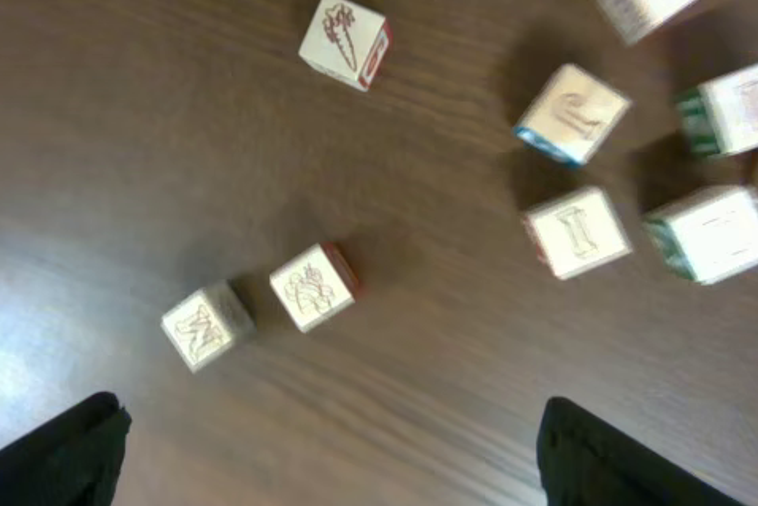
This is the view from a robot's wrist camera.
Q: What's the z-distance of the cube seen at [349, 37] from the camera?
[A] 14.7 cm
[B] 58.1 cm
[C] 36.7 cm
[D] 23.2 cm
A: D
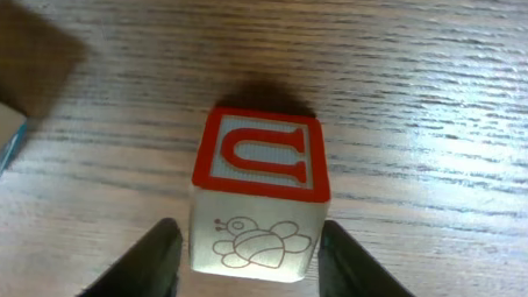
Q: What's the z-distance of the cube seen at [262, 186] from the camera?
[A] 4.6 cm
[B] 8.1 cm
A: B
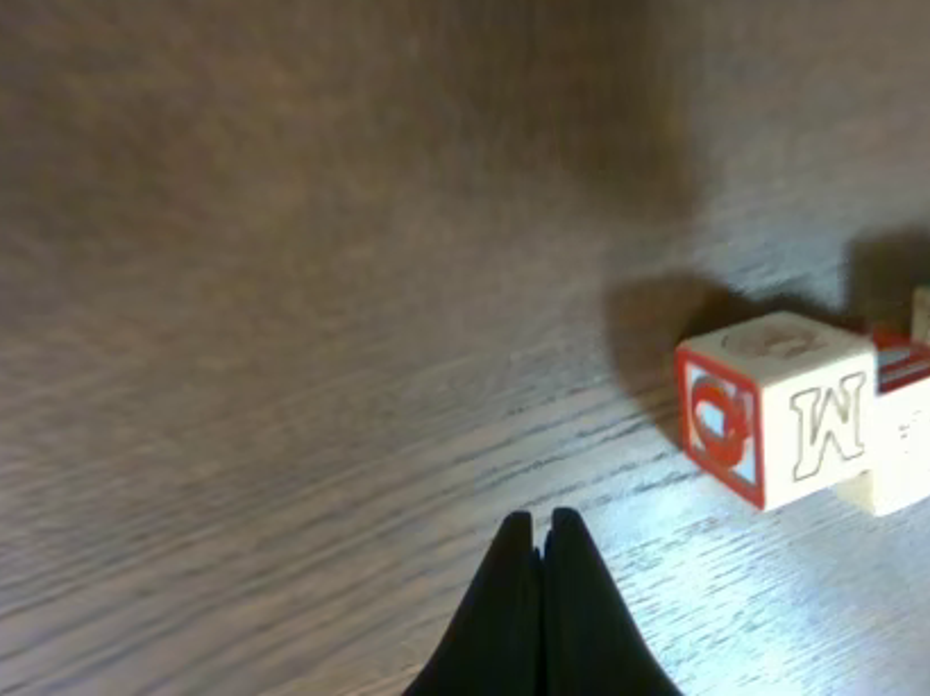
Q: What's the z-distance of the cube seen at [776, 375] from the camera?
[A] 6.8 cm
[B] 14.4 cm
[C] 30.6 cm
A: B
